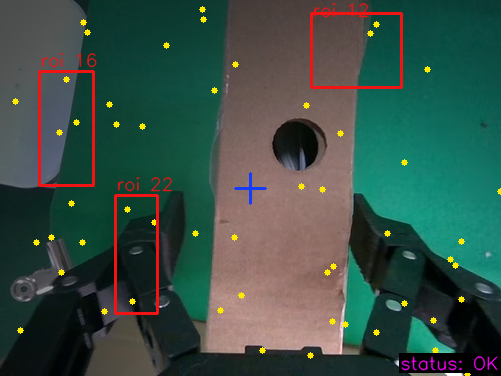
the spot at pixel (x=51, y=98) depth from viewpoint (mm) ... 756
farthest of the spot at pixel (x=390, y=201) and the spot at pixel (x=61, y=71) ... spot at pixel (x=61, y=71)
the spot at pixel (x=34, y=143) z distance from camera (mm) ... 752
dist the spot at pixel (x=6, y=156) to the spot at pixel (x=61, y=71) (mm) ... 227
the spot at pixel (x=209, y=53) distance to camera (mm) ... 392
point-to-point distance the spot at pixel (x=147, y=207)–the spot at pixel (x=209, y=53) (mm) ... 191
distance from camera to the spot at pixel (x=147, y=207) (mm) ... 391
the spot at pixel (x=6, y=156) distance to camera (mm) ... 752
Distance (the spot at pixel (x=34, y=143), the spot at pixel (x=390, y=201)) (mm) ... 745
